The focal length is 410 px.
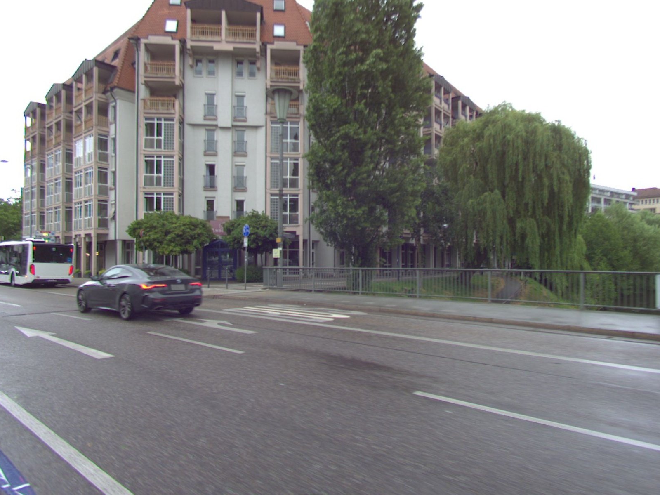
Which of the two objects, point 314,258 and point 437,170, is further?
point 314,258

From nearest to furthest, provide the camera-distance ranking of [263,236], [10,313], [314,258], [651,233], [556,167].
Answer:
1. [10,313]
2. [263,236]
3. [556,167]
4. [314,258]
5. [651,233]

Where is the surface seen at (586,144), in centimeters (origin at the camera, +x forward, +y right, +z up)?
(3270, 1986, 774)

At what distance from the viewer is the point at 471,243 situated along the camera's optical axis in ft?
103

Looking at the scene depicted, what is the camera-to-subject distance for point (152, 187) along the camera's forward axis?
100 ft

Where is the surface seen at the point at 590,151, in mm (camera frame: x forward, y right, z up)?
(32352, 19943, 7128)

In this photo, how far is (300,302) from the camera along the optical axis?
13.9m

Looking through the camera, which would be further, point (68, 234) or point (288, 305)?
point (68, 234)

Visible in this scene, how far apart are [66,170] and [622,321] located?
44.5 m

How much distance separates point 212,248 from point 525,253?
24.7 metres

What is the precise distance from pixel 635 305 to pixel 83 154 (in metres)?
39.6

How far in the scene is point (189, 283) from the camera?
9.27 metres

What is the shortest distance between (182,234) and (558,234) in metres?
28.2

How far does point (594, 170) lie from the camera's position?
3292 cm

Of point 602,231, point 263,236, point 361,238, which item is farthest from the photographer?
point 602,231

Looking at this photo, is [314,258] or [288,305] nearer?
[288,305]

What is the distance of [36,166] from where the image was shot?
43.8m

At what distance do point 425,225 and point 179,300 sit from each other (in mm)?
23397

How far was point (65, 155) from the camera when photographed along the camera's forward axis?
38.9 m

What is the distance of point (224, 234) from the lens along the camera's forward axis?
31.0m

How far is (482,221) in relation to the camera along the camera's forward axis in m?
31.4

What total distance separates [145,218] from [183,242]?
3264 millimetres

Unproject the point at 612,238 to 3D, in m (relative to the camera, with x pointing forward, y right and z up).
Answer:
(54.70, 36.45, 1.09)
